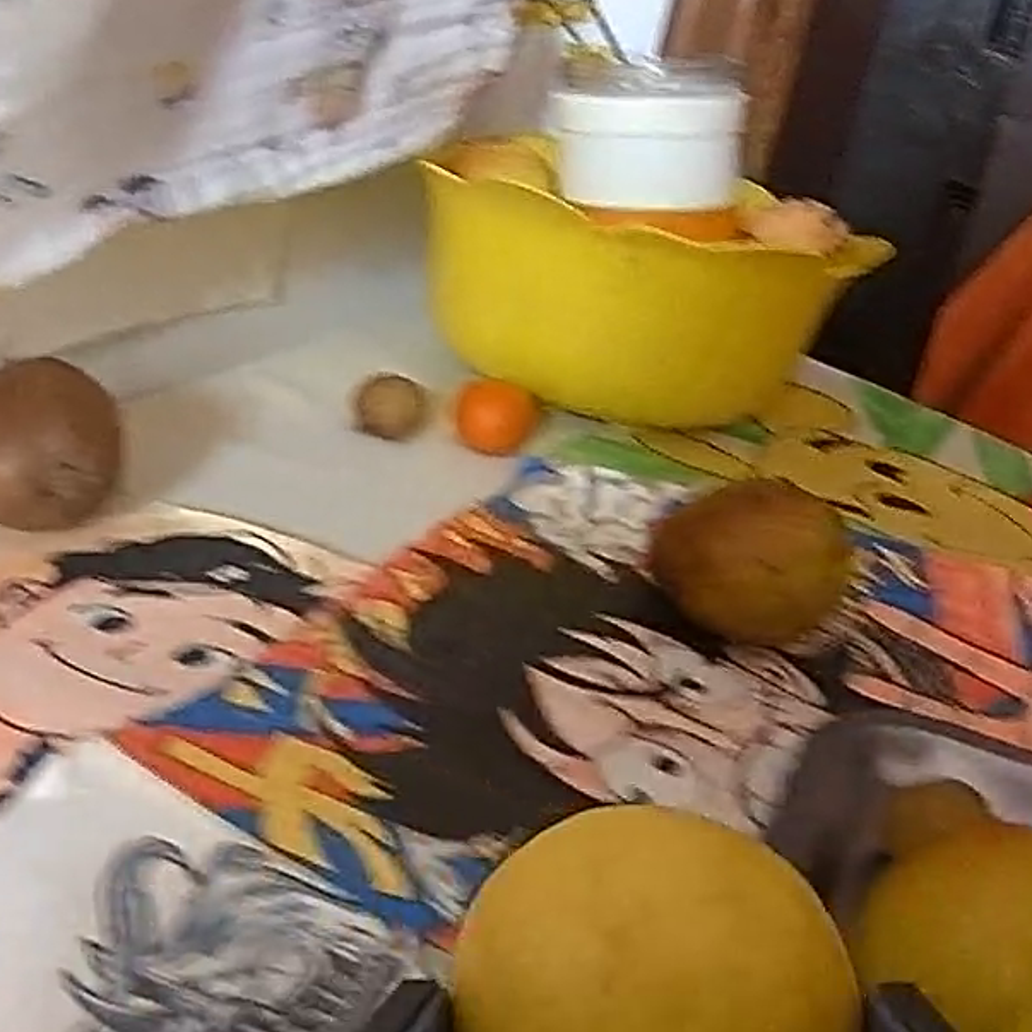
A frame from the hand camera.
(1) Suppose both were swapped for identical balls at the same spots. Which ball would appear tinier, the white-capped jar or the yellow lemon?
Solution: the white-capped jar
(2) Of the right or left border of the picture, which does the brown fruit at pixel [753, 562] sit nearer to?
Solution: right
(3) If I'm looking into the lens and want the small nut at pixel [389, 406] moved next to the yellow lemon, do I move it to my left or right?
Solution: left
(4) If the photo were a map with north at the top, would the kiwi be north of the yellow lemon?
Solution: yes
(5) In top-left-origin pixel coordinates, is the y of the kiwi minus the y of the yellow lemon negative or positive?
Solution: negative
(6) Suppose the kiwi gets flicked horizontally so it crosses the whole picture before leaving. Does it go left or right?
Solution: right
